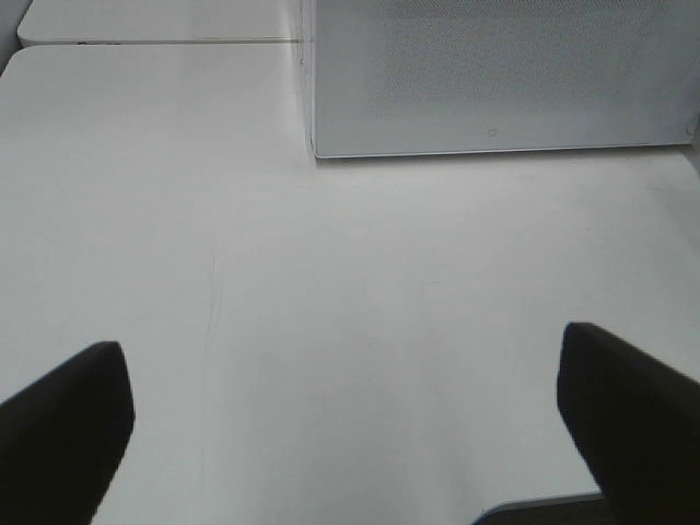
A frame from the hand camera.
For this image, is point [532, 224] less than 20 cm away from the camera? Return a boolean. False
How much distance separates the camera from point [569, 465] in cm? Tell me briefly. Estimated at 37.1 cm.
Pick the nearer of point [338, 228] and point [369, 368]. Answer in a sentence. Point [369, 368] is the nearer one.
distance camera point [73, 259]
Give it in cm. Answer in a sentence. The camera is 46.5 cm from point [73, 259].
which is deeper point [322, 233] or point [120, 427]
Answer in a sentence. That would be point [322, 233].
